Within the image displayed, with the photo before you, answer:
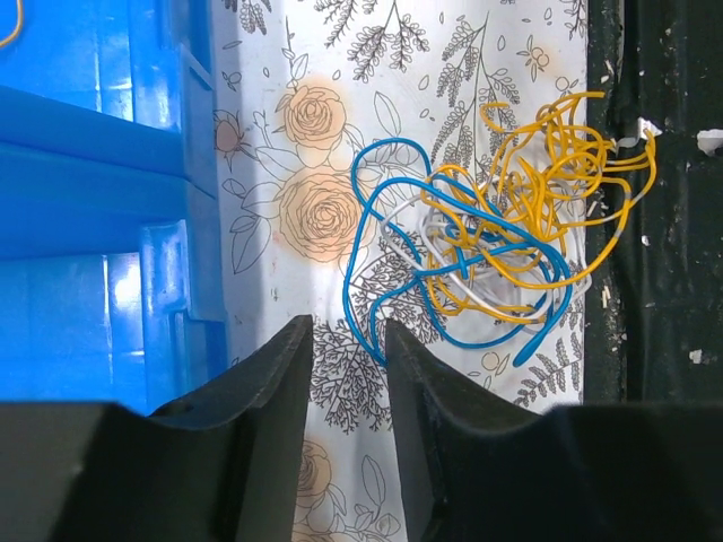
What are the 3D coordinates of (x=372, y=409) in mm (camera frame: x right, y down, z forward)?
(8, 55, 180)

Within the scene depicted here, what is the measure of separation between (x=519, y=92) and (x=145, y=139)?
0.147 metres

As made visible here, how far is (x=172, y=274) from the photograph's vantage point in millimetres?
128

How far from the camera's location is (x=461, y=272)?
0.178 metres

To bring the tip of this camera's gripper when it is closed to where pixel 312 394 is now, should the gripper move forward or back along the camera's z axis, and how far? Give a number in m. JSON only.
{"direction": "back", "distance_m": 0.044}

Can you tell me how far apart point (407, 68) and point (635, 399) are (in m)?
0.170

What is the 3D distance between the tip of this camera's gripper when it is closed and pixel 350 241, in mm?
46

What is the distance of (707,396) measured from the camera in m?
0.182

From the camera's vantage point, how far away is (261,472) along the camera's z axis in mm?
52

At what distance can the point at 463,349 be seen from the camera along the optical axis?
180 mm

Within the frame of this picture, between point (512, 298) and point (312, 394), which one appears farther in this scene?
point (512, 298)

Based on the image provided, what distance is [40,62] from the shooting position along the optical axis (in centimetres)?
18.5

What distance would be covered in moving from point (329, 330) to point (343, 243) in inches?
1.42

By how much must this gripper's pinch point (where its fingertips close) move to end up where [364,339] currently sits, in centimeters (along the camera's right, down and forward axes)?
(0.6, 0.8, 3.1)

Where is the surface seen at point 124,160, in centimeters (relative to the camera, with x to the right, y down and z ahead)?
(-5.9, -3.0, 11.4)

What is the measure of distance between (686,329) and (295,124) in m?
0.185

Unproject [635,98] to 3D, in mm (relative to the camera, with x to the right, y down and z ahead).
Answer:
(122, -76, 188)

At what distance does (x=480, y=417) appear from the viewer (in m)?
0.071

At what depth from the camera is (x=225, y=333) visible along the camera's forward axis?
6.15 inches

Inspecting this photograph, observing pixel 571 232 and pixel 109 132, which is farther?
pixel 571 232

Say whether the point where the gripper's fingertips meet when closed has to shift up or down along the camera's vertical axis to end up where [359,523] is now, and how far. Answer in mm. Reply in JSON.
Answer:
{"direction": "down", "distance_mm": 83}

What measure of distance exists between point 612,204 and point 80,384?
0.235 m

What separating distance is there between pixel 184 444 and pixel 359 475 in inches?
6.25

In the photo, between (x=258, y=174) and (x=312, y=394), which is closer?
(x=312, y=394)

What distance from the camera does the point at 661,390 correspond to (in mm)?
184
